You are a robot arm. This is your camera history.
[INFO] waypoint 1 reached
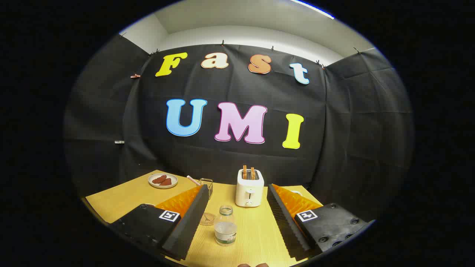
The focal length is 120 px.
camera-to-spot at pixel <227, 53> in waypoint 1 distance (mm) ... 817
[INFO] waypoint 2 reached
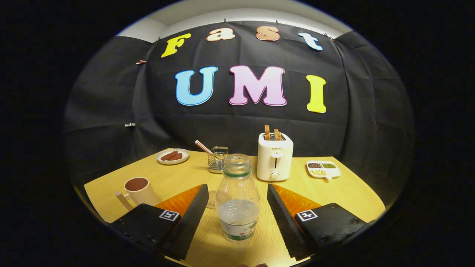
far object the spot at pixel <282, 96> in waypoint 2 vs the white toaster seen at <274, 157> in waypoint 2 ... spot at pixel <282, 96> in waypoint 2
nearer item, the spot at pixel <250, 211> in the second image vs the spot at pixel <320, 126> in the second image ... spot at pixel <250, 211> in the second image
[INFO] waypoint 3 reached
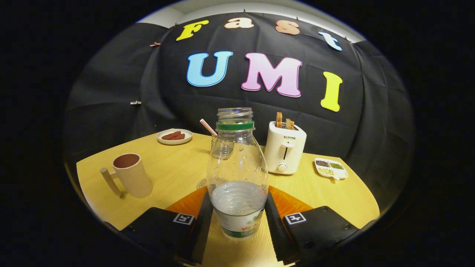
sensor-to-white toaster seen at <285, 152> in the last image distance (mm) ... 368
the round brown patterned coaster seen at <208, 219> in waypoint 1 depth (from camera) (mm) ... 364
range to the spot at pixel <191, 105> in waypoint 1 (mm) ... 827
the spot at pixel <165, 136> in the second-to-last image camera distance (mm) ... 913
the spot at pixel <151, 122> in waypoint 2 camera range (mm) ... 906
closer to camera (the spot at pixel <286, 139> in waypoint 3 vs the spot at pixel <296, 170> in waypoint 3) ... spot at pixel <286, 139> in waypoint 3
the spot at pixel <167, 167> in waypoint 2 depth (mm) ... 534
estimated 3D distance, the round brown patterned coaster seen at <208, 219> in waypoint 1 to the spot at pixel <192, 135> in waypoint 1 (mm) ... 647
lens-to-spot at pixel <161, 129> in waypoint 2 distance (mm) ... 907
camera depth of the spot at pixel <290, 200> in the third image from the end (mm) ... 93
